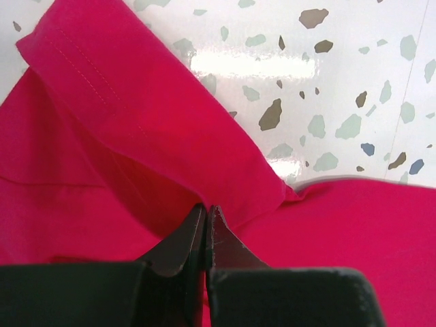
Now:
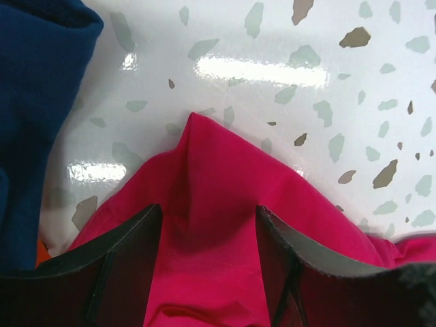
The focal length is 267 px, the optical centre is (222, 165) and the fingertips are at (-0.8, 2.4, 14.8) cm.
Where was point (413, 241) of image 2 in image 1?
[314, 186]
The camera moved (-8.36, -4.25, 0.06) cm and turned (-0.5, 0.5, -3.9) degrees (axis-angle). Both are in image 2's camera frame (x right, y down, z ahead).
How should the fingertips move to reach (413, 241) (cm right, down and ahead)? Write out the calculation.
Match in image 1: (314, 186)
Lens distortion: small
Corrected for the turn = (314, 186) rotated by (0.5, -0.5, 3.9) degrees = (310, 190)
Disparity in x = 310 − 413 = -103 px
Pixels from centre = 310 − 222 = 88 px
Depth = (focal length × move right − pixels from centre × move ahead) / disparity = (267 × (-8.36) − 88 × 0.06) / (-103) = (-2232.12 − 5.28) / (-103) = -2237.4 / (-103) = 21.7 cm
Right of the camera ≈ 15.8 cm
Down from the camera ≈ 6.3 cm
From the fingertips = (right, down, depth) − fingertips = (15.8, 6.3, 21.7) − (-0.8, 2.4, 14.8) = (16.6, 3.9, 6.9) cm
Would the fingertips close on that exact spot? no
